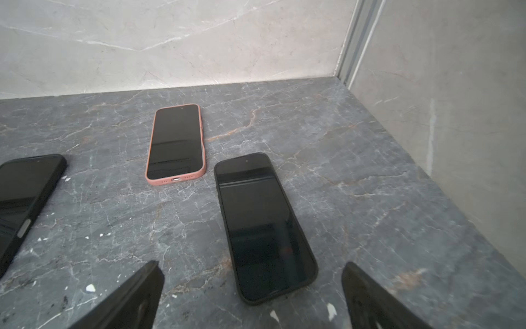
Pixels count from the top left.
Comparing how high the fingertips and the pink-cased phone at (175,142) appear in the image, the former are lower.
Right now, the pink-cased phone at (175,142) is 215 millimeters from the gripper tips.
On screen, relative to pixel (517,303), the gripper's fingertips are higher.
